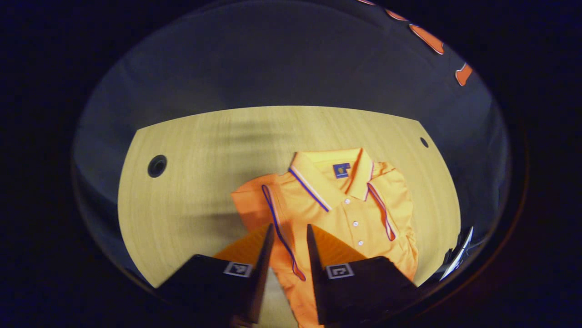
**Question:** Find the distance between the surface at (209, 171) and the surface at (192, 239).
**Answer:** roughly 0.134 m

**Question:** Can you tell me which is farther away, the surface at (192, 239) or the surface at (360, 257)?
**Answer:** the surface at (192, 239)

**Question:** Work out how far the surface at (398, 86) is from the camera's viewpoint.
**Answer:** roughly 0.253 m

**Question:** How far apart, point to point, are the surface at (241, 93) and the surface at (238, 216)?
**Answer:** roughly 0.266 m

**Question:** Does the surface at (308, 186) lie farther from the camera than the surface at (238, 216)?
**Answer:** yes

